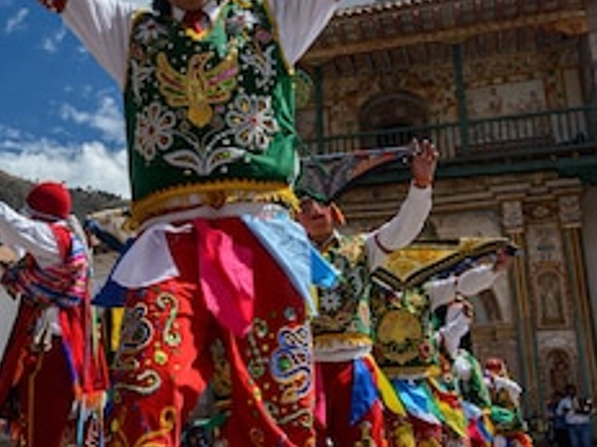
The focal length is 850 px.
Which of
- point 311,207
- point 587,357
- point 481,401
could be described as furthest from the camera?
point 587,357

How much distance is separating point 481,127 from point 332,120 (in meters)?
3.20

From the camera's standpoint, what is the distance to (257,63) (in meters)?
2.29

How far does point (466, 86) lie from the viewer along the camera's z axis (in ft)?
62.5

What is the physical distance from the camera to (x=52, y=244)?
166 inches

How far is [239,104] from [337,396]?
1967 millimetres

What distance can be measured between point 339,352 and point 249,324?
1935 mm

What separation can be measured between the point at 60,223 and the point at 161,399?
2798 mm

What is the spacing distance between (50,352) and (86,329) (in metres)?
0.24

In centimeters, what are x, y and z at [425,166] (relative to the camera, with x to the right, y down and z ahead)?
(45, -21, 321)

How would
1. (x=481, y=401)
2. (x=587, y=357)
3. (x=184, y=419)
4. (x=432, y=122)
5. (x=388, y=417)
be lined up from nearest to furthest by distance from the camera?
(x=184, y=419) → (x=388, y=417) → (x=481, y=401) → (x=587, y=357) → (x=432, y=122)

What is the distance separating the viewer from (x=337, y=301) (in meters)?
4.03

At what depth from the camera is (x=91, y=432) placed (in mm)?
4335

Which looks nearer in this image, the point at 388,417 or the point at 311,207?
the point at 311,207

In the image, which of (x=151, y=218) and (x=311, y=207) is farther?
(x=311, y=207)

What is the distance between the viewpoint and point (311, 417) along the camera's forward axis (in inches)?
81.6

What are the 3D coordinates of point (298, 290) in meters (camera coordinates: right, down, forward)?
(-0.01, 0.17, 2.14)

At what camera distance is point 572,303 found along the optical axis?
53.7 feet

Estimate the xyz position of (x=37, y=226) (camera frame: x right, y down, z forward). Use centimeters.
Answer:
(-131, 1, 412)

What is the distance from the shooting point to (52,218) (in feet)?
14.9

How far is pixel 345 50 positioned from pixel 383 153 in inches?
567

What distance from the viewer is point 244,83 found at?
2.25 m
